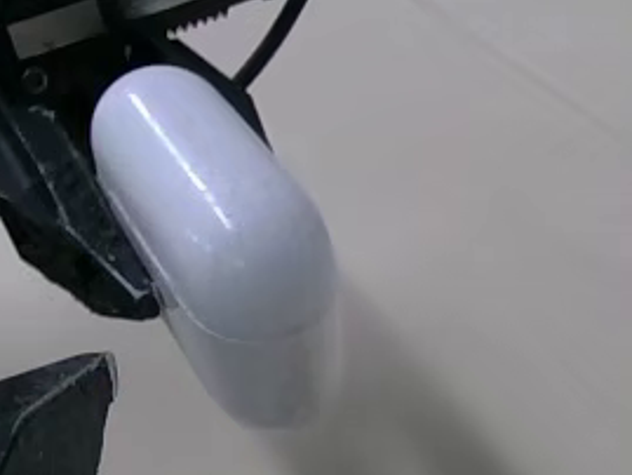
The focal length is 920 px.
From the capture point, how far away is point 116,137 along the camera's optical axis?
0.409 ft

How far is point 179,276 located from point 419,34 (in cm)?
44.7

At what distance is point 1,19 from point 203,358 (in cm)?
10.5

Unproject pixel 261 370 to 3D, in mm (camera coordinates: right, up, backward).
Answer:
(-7, -17, -114)

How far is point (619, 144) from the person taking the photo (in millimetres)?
393

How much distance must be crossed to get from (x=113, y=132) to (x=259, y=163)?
0.080 feet

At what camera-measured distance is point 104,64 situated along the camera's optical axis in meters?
0.201

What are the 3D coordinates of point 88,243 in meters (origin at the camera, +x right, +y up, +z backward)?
(-0.032, -0.001, -0.131)

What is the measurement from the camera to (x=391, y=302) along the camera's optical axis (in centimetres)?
35.2

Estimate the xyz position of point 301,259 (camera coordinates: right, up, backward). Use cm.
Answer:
(-0.2, -0.3, -10.7)

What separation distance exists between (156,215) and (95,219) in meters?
0.025

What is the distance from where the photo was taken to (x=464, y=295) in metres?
0.343

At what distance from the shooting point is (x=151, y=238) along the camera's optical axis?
0.384 feet

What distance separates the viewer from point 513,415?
0.292 meters

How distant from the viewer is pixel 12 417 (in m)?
0.077

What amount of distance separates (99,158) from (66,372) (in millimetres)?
48

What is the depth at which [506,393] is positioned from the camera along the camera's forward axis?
300 millimetres

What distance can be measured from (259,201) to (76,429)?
0.114ft
